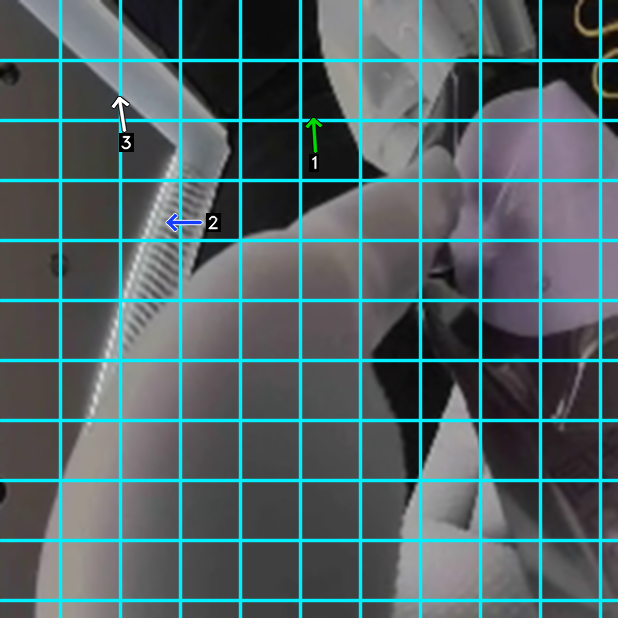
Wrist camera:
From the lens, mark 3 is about 1.36 m away.
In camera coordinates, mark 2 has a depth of 1.45 m.
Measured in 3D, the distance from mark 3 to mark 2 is 0.41 m.
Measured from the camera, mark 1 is 1.29 m away.
